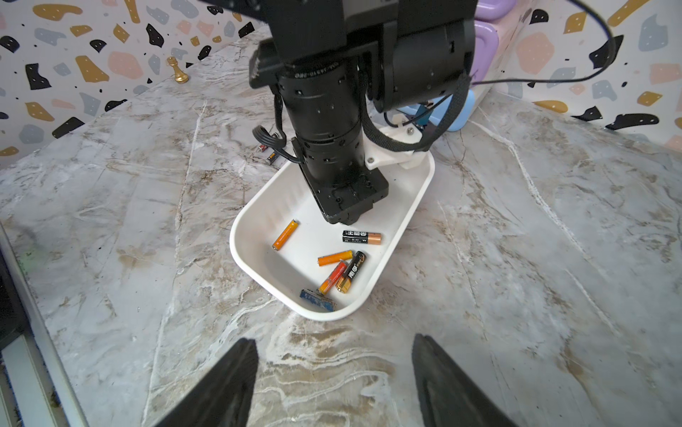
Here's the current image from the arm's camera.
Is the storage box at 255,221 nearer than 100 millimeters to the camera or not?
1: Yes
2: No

2

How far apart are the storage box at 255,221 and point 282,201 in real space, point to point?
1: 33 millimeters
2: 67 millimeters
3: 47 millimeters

3

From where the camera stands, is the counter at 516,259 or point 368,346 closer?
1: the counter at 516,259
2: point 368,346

2

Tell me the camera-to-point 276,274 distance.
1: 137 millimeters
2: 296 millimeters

2

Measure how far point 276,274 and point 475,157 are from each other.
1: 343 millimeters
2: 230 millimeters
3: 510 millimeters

1

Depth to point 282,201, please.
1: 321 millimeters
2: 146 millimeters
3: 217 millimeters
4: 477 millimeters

1

